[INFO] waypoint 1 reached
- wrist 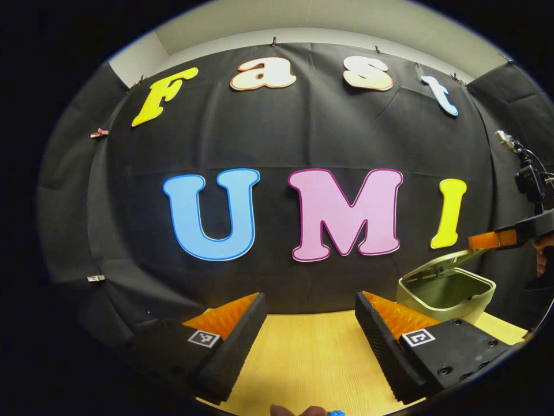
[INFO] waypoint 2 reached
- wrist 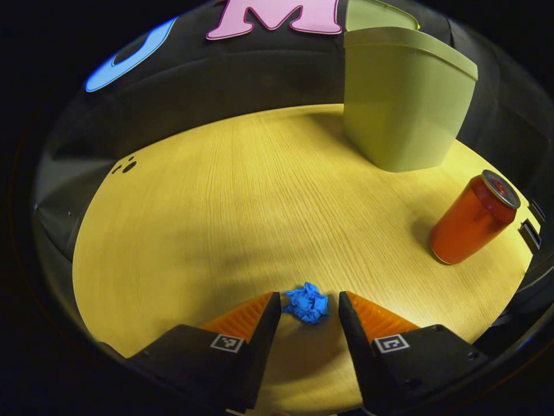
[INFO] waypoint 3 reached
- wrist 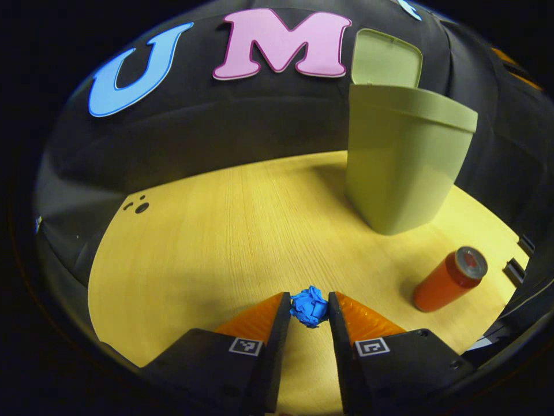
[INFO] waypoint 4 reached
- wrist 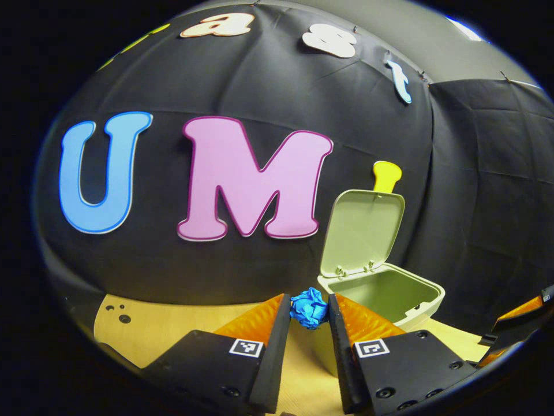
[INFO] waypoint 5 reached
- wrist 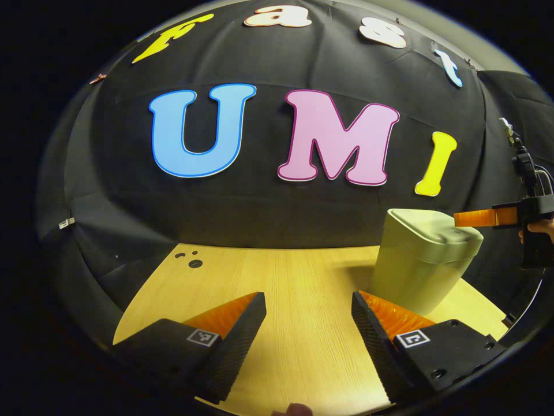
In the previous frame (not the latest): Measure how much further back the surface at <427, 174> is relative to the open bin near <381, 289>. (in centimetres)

That's about 26.5cm.

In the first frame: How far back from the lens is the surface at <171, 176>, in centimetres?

Its depth is about 52.4cm.

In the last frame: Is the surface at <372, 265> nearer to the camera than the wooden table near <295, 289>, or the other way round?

The wooden table near <295, 289> is closer to the camera.

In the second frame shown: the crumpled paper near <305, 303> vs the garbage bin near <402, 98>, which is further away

the garbage bin

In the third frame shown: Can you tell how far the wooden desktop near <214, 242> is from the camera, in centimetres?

I'd say 31.7cm.

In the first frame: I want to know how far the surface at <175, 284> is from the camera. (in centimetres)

Looks like 57.9cm.

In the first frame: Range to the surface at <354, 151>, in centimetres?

It's roughly 49.0cm from the lens.

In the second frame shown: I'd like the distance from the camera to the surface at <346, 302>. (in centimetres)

It's roughly 11.0cm from the lens.

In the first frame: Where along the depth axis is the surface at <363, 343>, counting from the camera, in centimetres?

Around 37.0cm.

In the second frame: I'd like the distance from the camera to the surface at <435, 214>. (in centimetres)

About 18.3cm from the camera.

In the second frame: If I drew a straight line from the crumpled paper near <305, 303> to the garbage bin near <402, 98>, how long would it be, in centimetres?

Somewhere around 28.2cm.

